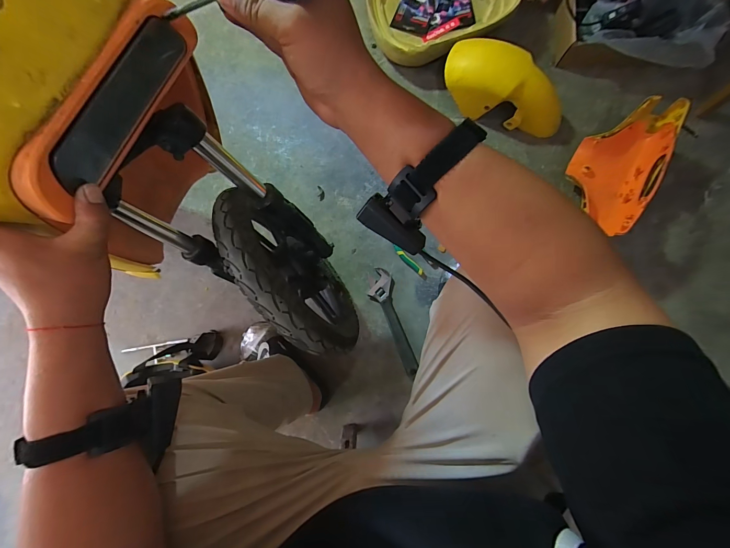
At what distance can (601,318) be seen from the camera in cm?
20.2

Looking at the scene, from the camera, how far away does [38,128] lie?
23.0 centimetres

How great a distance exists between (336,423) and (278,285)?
20.38 inches

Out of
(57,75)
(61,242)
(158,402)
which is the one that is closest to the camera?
(57,75)

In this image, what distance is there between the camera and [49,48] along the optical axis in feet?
0.736

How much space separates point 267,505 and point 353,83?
18.27 inches

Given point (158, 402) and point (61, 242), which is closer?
point (61, 242)

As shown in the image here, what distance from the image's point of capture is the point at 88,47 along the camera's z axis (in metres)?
0.239

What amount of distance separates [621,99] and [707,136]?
231mm

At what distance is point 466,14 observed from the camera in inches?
32.64

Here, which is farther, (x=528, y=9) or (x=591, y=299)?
(x=528, y=9)

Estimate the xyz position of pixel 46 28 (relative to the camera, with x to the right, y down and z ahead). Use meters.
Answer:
(-0.228, -0.175, 0.221)

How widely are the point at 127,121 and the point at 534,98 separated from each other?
848 millimetres

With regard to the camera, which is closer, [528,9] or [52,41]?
[52,41]

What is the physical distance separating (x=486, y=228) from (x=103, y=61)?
33.0cm

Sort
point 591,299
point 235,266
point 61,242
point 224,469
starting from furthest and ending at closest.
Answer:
point 235,266
point 224,469
point 61,242
point 591,299

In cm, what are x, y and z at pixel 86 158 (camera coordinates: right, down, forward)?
(-23.3, -9.6, 25.9)

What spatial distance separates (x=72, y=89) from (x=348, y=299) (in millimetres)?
604

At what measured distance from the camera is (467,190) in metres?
0.231

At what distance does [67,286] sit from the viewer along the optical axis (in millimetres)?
260

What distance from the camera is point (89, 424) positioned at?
266 mm

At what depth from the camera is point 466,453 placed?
0.333 metres

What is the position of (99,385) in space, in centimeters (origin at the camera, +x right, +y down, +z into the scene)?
(-23.8, 10.0, 27.7)
